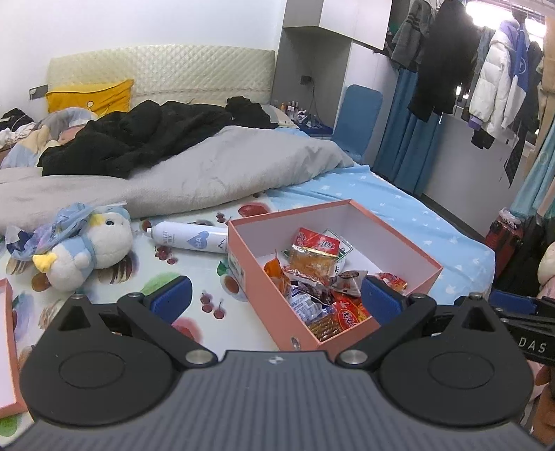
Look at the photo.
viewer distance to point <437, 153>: 2.13 metres.
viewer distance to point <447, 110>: 1.32 metres.
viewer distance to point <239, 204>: 0.78 metres.
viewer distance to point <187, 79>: 1.66 metres.
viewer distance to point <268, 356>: 0.06 metres.
